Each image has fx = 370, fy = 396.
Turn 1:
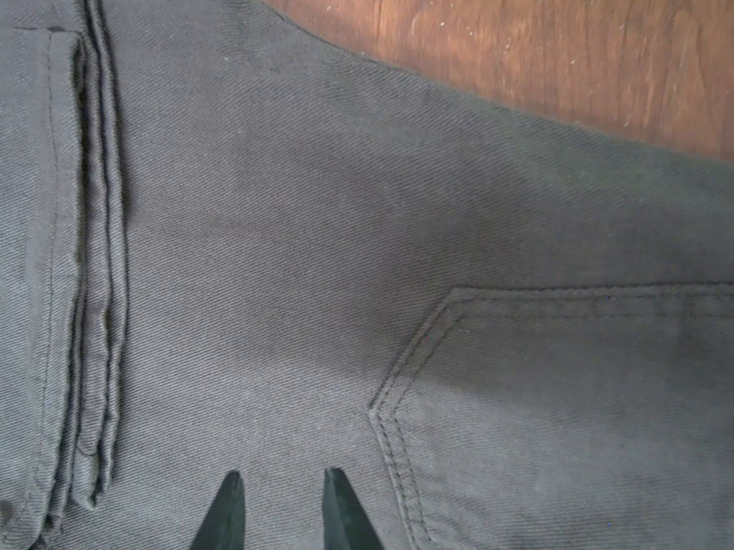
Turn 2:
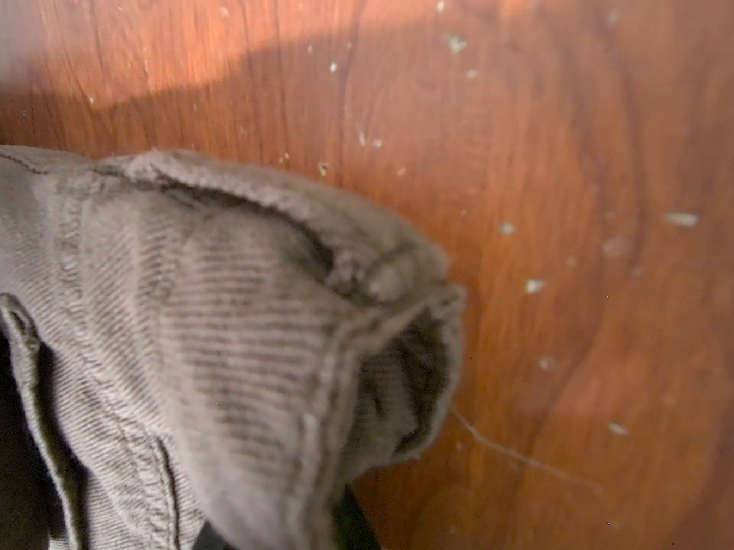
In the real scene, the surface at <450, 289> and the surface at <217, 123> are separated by 6 cm, point to point.
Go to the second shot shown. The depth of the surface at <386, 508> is 8 cm.
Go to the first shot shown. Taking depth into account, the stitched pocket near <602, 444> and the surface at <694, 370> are 4 cm apart.
